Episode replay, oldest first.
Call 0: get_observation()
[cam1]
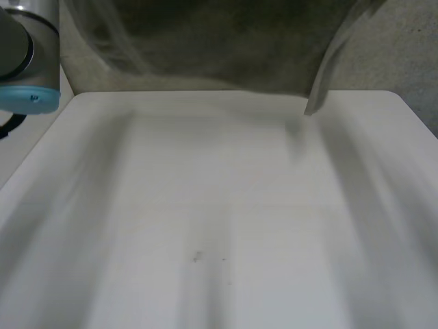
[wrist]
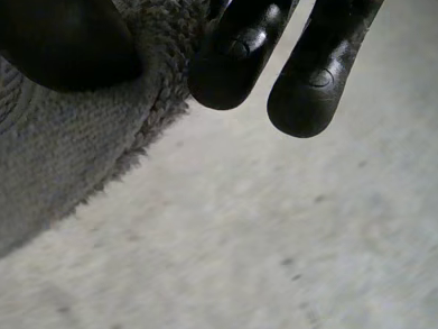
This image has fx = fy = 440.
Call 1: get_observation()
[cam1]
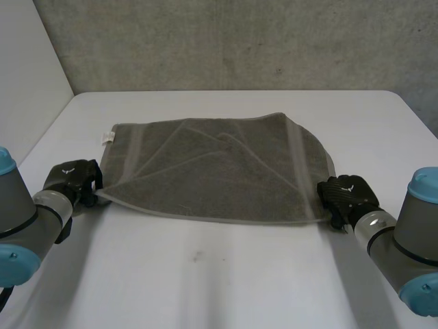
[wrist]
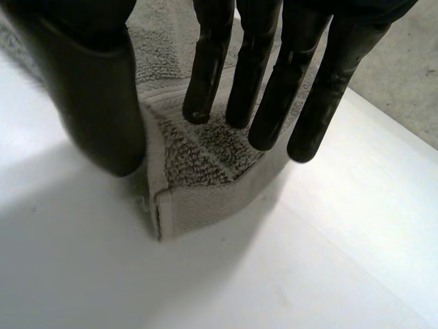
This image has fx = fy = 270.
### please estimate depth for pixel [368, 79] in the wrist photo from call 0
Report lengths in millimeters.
985 millimeters

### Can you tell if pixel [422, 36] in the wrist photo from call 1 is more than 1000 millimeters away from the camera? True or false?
false

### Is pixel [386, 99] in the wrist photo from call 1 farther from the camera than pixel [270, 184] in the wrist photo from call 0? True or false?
false

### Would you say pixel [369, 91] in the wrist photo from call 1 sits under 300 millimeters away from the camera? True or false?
false

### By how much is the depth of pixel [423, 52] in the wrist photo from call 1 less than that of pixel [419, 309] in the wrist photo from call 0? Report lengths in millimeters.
237 millimeters

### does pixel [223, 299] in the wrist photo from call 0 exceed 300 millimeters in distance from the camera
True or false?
true

